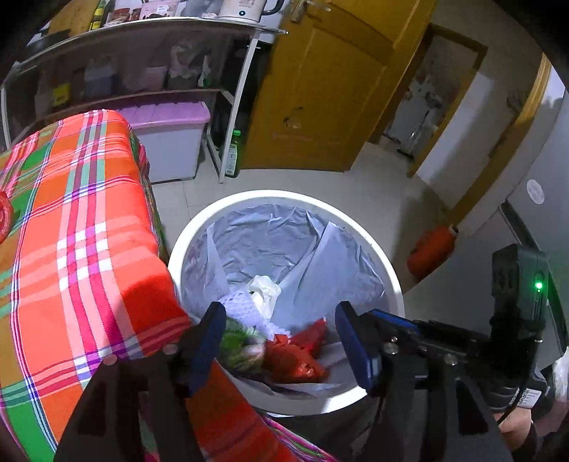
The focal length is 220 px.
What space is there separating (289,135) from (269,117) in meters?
0.17

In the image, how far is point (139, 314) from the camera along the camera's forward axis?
94mm

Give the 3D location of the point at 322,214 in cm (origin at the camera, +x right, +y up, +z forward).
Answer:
(5.3, 4.4, 28.3)

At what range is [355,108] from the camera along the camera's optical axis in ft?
3.38

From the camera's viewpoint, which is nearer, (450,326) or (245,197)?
(450,326)

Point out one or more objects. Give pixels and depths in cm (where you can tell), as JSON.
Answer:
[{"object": "red wrapper", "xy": [295, 359], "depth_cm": 23.4}, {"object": "metal shelf", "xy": [236, 106], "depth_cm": 69.1}, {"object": "white round trash bin", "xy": [199, 227], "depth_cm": 20.1}, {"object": "orange plaid cloth", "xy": [71, 231]}, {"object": "green bottle", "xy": [234, 155], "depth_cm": 91.9}, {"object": "lilac-lidded box", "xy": [171, 142], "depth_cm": 71.2}]

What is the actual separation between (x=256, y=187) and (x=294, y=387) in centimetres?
97.9

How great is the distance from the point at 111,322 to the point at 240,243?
221 mm

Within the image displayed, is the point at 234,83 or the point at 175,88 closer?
the point at 175,88

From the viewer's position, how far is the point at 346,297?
0.29 metres

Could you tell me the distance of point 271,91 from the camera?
78.0 cm

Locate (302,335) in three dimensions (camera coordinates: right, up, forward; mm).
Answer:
(32, -140, 329)

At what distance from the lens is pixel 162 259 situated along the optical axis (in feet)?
0.46

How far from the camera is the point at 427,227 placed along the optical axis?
1.45 metres

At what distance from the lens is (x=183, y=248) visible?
179 millimetres

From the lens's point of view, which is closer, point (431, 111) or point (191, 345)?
point (191, 345)

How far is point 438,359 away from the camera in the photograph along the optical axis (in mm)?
61
